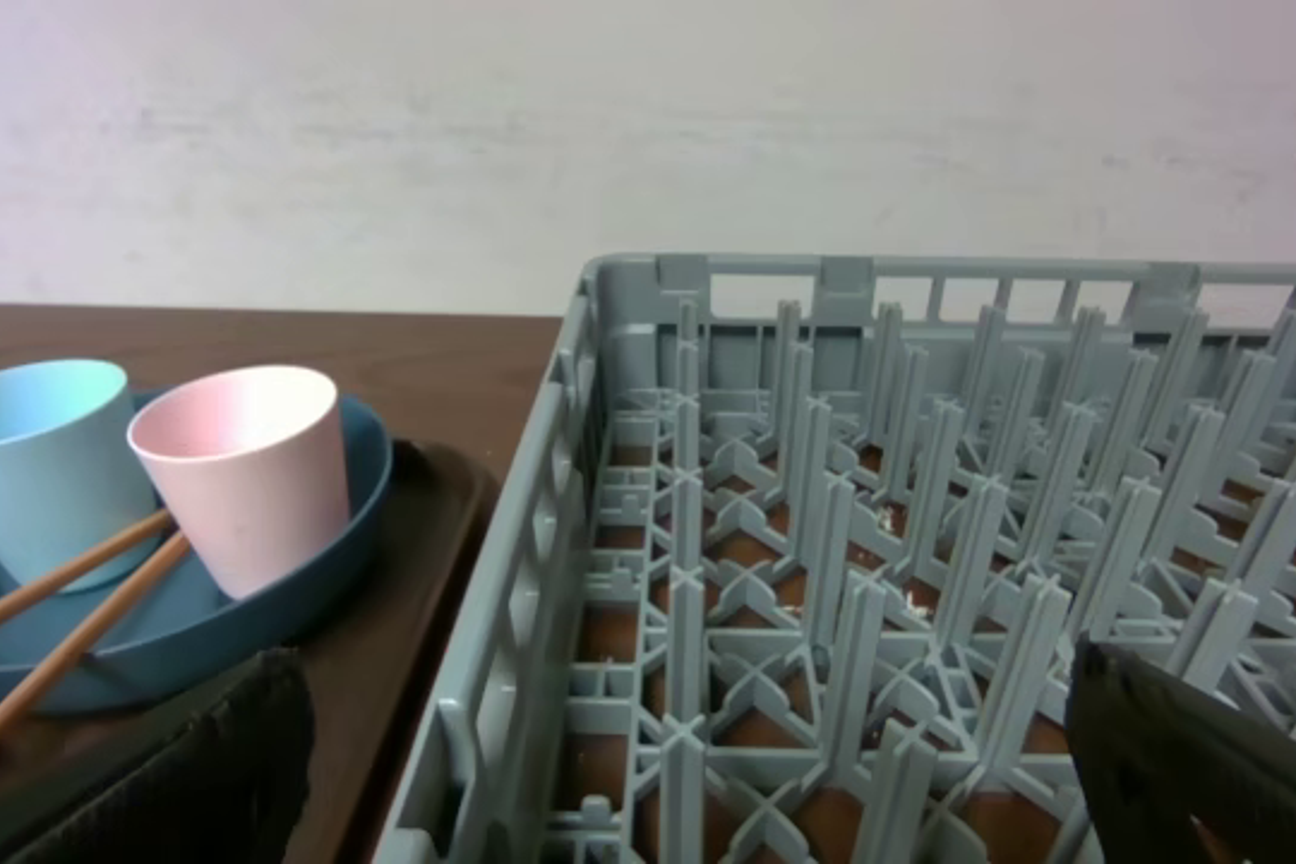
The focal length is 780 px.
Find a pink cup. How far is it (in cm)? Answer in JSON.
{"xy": [229, 418], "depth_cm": 33.0}
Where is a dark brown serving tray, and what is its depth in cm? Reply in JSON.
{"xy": [373, 649], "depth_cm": 31.2}
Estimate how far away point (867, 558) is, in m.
0.366
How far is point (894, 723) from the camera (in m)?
0.257
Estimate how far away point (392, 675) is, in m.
0.301
